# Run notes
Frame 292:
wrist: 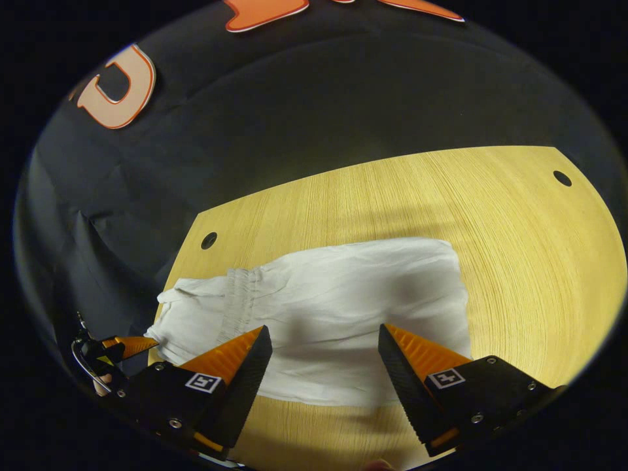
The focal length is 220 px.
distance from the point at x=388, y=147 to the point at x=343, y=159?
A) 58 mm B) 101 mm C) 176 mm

B

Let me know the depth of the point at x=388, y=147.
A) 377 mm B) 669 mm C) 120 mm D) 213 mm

A

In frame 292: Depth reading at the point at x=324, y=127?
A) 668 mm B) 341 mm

B

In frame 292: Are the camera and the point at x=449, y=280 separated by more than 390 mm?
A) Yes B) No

B

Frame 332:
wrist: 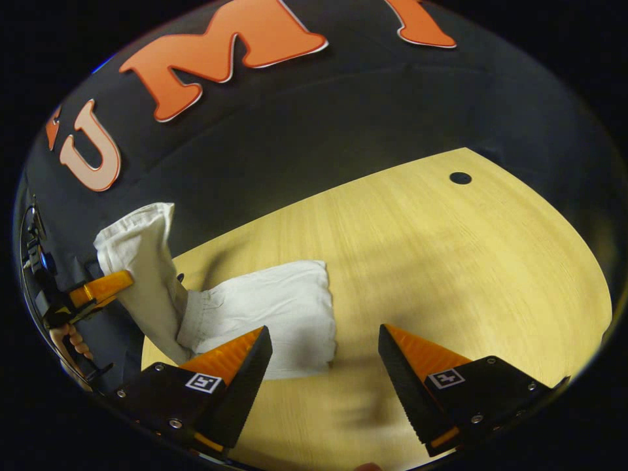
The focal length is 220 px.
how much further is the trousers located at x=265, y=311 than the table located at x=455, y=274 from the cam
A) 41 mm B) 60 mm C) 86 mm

B

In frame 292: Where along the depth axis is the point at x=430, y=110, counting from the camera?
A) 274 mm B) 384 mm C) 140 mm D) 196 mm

A

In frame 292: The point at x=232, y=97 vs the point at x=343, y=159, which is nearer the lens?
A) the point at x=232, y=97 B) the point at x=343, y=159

A

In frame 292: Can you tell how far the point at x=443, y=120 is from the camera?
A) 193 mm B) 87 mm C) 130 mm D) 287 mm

D

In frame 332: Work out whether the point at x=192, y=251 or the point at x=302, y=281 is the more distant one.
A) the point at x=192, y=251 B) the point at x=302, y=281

A

